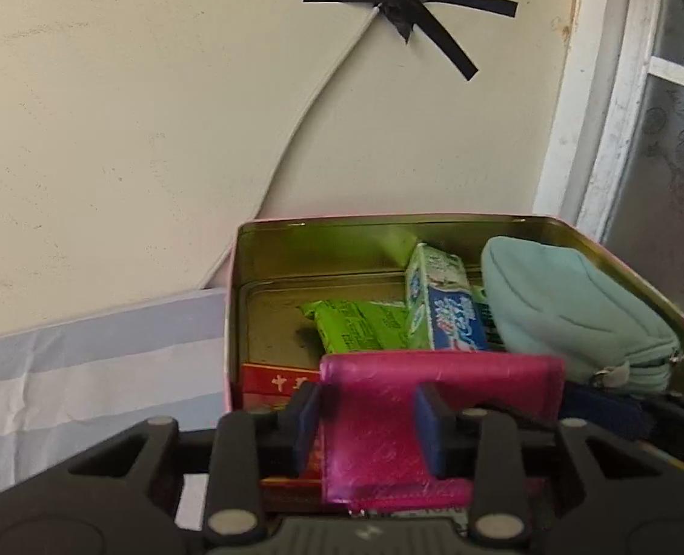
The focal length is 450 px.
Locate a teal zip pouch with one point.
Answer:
(565,310)

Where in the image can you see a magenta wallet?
(440, 382)

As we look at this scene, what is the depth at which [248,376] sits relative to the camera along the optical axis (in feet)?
0.80

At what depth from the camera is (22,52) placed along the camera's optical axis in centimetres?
22.4

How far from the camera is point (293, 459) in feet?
0.32

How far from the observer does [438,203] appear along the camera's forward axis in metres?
0.47

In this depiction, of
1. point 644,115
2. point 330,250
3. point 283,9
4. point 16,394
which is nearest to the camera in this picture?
point 16,394

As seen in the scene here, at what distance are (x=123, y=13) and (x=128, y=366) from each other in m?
0.25

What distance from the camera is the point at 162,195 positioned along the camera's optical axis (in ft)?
1.09

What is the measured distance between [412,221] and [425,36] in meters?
0.17

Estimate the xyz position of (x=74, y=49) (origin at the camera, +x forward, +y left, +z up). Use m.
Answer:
(0.245, 0.187, 0.158)

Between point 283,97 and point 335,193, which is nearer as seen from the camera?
point 283,97

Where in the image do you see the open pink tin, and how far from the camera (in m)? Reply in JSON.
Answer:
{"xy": [315, 236], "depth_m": 0.371}

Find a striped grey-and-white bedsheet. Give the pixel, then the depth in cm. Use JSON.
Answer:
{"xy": [43, 382], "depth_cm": 26.5}

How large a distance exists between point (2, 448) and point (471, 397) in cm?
27.5

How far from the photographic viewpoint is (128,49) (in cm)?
26.4

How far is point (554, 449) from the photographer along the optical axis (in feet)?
0.28

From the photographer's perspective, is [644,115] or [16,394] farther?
[644,115]

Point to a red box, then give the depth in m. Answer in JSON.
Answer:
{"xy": [273, 382], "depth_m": 0.245}

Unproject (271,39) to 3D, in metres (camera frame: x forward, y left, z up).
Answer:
(0.309, 0.056, 0.181)

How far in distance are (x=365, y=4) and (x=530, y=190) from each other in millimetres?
328

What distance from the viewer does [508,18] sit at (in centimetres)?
39.0

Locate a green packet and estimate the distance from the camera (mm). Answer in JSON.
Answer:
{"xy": [358, 324], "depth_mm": 298}
